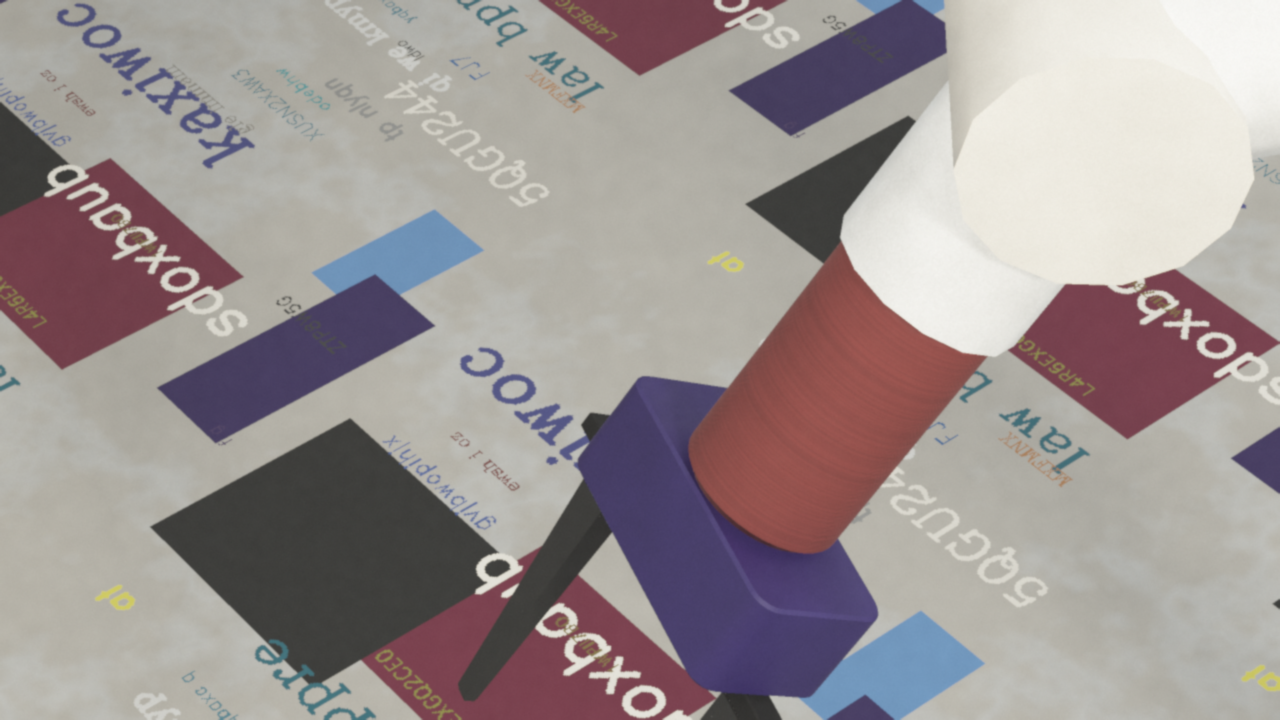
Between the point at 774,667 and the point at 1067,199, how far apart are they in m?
0.155

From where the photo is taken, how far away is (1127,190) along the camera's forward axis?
2.594 ft

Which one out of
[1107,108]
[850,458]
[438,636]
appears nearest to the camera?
[1107,108]

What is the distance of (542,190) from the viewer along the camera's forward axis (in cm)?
151.7

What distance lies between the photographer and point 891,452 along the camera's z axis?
856 millimetres

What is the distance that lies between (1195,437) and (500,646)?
52.1 cm

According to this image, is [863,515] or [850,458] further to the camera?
[863,515]

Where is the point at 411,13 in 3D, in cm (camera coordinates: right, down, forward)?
(-10.9, -16.6, 161.5)

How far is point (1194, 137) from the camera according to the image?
30.68 inches

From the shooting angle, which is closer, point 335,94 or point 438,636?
point 438,636

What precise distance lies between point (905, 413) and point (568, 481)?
1.787 ft

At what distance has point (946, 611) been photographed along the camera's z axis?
132.7 centimetres

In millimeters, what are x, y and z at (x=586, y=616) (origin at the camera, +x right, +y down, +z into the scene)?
(-21, 101, 1325)

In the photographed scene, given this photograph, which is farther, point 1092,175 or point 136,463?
point 136,463

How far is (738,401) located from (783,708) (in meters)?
0.444

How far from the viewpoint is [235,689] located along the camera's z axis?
1.297m

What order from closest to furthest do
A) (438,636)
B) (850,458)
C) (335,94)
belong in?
(850,458) → (438,636) → (335,94)

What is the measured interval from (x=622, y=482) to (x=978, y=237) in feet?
0.442

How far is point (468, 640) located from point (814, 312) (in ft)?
1.634

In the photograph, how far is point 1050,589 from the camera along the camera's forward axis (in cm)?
133.6

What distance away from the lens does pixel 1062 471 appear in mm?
1385

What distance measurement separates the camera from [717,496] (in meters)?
0.867

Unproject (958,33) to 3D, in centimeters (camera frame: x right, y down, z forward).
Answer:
(7.7, -7.9, 81.2)
